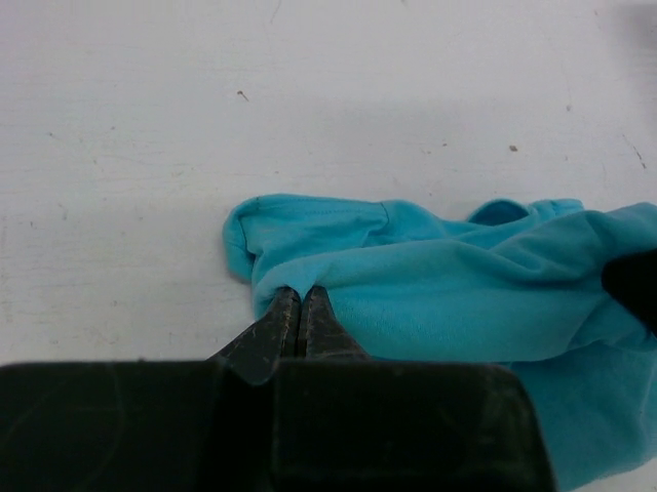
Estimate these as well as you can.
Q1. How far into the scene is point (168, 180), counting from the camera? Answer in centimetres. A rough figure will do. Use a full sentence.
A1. The camera is separated from point (168, 180) by 26cm.

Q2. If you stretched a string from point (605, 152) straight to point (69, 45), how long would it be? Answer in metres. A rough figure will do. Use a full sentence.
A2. The 3D distance between point (605, 152) and point (69, 45) comes to 0.41m.

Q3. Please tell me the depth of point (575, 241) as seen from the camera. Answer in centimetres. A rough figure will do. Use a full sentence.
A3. The distance between the lens and point (575, 241) is 18cm.

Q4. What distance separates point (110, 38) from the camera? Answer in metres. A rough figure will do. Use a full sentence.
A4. Point (110, 38) lies at roughly 0.29m from the camera.

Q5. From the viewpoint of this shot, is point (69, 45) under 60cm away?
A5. Yes.

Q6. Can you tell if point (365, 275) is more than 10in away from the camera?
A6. No.

